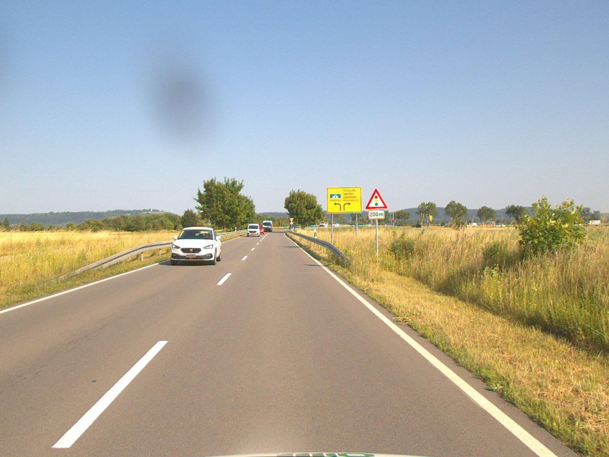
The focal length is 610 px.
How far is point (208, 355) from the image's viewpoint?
7.37m

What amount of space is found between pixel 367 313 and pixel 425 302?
1.53 meters

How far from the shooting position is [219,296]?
1358cm

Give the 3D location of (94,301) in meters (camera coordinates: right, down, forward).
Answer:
(-4.27, 1.42, 12.41)

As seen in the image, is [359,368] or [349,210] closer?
[359,368]

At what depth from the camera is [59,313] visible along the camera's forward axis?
1075 centimetres

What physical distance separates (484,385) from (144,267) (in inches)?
720

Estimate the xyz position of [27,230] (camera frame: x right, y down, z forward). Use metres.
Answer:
(-15.51, 0.14, 34.12)

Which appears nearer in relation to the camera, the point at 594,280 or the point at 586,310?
the point at 586,310

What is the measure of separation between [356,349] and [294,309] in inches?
153

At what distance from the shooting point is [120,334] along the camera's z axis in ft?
28.8

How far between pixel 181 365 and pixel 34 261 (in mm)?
15593

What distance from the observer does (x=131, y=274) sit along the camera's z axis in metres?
19.2

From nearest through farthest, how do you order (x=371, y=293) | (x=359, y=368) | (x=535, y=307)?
(x=359, y=368) < (x=535, y=307) < (x=371, y=293)

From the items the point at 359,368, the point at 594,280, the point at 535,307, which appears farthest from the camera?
the point at 535,307

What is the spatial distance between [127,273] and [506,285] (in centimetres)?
1246

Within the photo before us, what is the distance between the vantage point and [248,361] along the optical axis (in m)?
7.06

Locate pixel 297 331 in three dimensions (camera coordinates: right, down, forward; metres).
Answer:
(-0.10, 1.45, 9.11)

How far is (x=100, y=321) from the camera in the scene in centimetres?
1005

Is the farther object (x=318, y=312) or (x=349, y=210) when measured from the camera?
(x=349, y=210)

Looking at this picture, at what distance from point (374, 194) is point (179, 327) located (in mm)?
14232

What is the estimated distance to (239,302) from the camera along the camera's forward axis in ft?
40.8

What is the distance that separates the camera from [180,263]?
25399 millimetres
